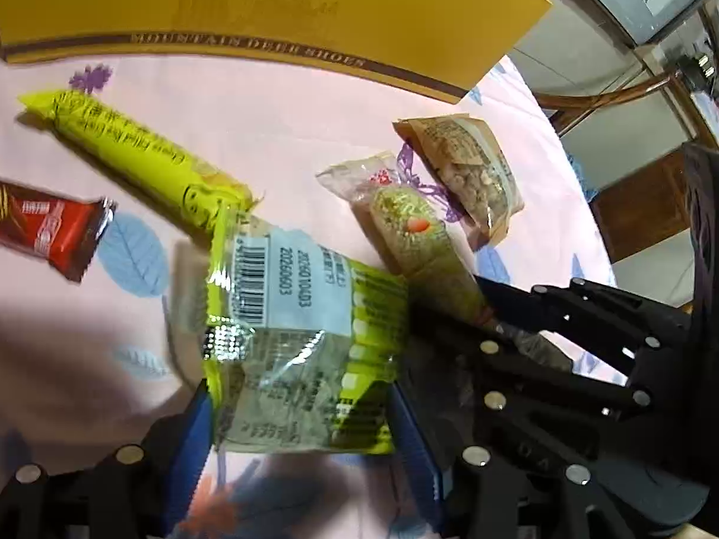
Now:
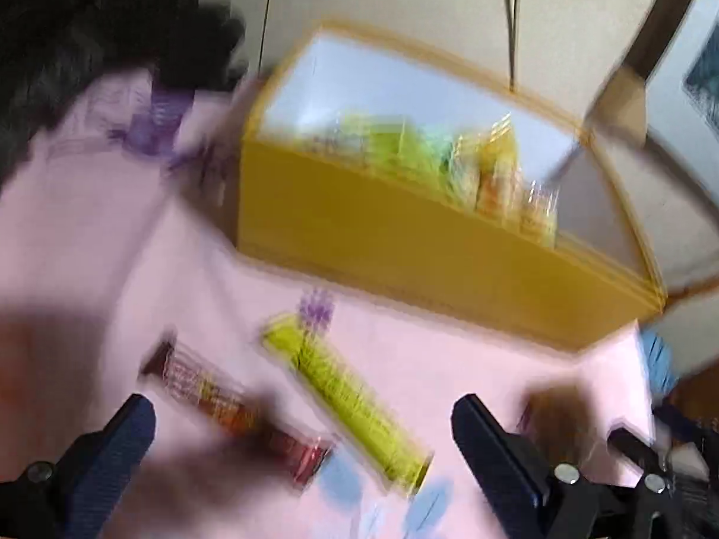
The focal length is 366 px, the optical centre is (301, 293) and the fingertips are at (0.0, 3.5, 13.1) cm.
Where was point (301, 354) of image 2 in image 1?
[56, 105]
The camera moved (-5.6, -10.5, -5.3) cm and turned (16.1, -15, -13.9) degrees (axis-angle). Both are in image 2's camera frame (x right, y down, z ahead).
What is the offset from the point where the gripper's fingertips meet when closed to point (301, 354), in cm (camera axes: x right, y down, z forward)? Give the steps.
Match in image 1: (56, 105)
Lens distortion: too large to triangulate
Depth by eye ≈ 22.3 cm
Right of the camera = (x − centre x) × depth / focal length = (301 − 301) × 22.3 / 366 = 0.0 cm
Down from the camera = (y − centre y) × depth / focal length = (354 − 293) × 22.3 / 366 = 3.7 cm
From the fingertips = (right, down, depth) − fingertips = (0.0, 3.7, 22.3) − (0.0, 3.5, 13.1) = (0.0, 0.2, 9.2) cm
Would closing now pinch that exact spot? no
